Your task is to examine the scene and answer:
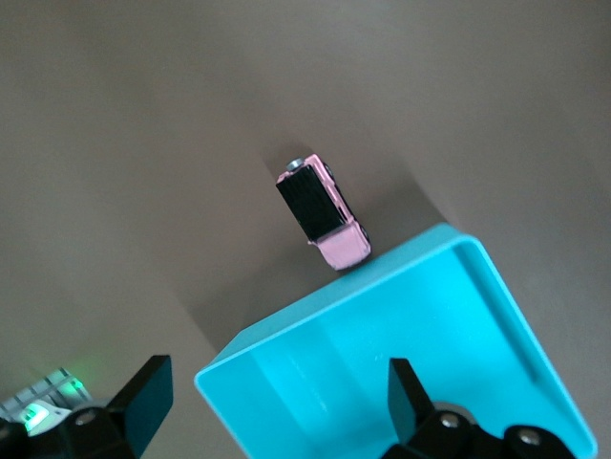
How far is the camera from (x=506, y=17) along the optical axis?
0.342 m

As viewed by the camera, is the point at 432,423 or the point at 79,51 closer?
the point at 432,423

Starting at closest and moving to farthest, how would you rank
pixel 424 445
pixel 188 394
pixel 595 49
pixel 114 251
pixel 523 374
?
pixel 424 445, pixel 595 49, pixel 523 374, pixel 114 251, pixel 188 394

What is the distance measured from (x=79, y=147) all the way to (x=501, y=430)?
0.584 meters

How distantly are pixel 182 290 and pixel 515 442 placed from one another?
0.443 metres

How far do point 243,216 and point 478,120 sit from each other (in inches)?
10.78

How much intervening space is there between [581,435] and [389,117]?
0.339 metres

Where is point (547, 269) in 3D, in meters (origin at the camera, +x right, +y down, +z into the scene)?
(0.255, 0.041, 0.389)

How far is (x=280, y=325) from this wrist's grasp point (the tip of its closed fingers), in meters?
0.216

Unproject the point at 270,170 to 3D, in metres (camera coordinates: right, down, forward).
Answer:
(-0.042, -0.068, 0.421)

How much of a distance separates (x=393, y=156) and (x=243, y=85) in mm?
180

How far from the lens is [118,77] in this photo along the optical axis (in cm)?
42.6

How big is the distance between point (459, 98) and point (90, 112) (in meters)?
0.423

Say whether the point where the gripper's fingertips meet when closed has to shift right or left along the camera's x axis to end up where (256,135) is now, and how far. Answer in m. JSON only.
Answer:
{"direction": "left", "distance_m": 0.047}

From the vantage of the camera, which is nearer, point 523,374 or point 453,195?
point 453,195

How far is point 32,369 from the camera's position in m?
0.567

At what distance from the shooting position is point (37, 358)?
22.01 inches

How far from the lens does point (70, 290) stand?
515mm

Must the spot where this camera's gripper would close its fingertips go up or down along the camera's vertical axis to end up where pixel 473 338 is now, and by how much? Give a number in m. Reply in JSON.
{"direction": "down", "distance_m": 0.062}

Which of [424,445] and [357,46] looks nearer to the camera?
[424,445]

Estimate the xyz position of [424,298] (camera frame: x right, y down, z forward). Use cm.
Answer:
(13.2, 7.7, 41.9)

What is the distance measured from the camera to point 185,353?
50.4cm

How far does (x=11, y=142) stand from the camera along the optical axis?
474 mm

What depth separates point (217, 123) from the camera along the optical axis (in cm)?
41.8

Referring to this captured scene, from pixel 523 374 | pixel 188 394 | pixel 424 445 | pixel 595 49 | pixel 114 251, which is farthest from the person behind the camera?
pixel 188 394

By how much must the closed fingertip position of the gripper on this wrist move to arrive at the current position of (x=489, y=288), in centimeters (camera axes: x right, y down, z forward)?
(19.2, -0.3, 20.3)

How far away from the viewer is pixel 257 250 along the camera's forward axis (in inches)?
17.61
